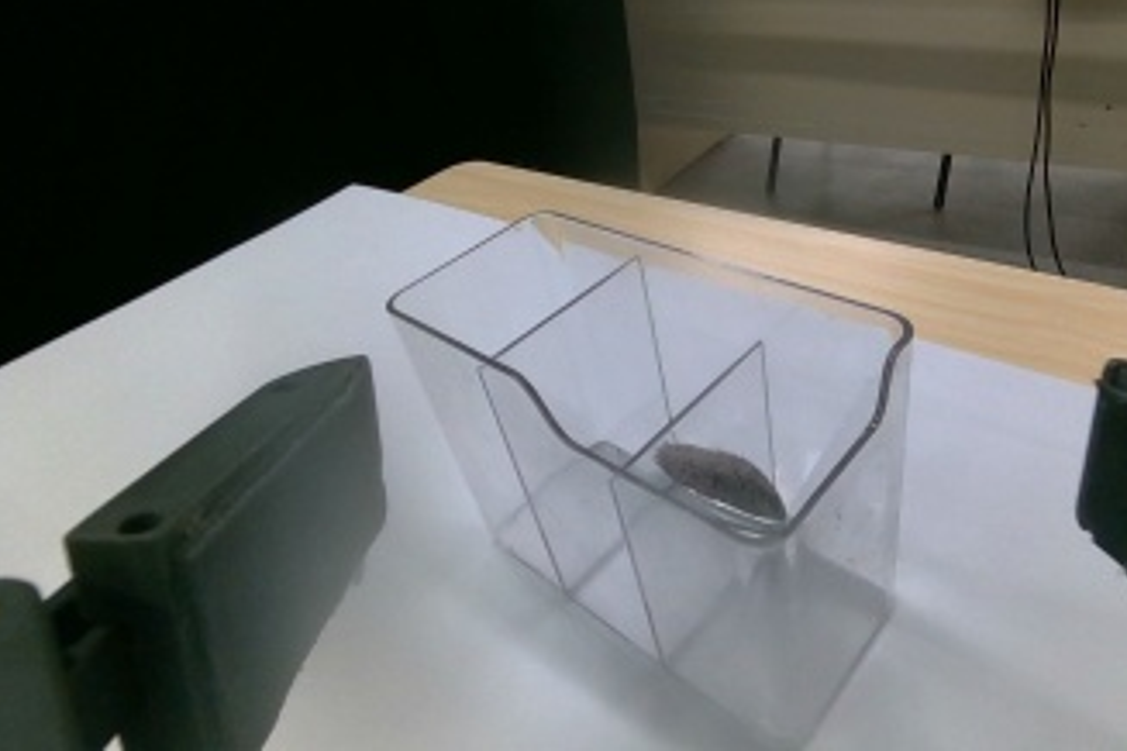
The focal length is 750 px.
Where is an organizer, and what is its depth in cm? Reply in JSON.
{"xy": [670, 391], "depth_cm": 23.1}
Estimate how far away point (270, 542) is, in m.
0.064
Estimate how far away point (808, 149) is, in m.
2.112
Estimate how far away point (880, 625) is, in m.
0.210
